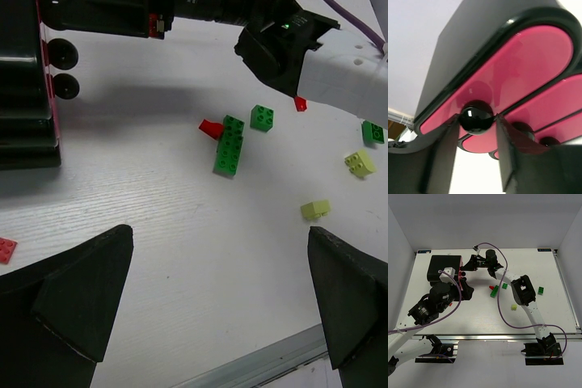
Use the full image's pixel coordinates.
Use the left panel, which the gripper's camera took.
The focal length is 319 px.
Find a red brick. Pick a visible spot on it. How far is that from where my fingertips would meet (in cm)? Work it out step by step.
Where the fingertips would meet: at (218, 232), depth ≈ 14.9 cm
Red brick: at (211, 128), depth ≈ 47.0 cm
Ahead = object depth - fingertip depth = 47.0 - 14.9 = 32.1 cm
Right of the fingertips ≈ -2.2 cm
Down from the fingertips ≈ -11.9 cm
Distance = √(ahead² + right² + down²) = √(32.1² + (-2.2)² + (-11.9)²) = 34.3 cm
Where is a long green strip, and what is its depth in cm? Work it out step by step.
Location: (230, 145)
Opposite edges: (217, 143), (241, 148)
Span in the image = √((241 - 217)² + (148 - 143)²) = 25 px
Real span ≈ 3.6 cm
Depth = focal length × real span / span in the image = 319 × 3.6 / 25 = 45.9 cm
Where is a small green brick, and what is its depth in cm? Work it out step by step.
Location: (261, 117)
Opposite edges: (260, 131), (263, 106)
Span in the image = √((263 - 260)² + (131 - 106)²) = 25 px
Real span ≈ 3.8 cm
Depth = focal length × real span / span in the image = 319 × 3.8 / 25 = 48.5 cm
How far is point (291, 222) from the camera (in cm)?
49.8
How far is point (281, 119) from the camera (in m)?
0.545
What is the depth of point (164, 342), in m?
0.382
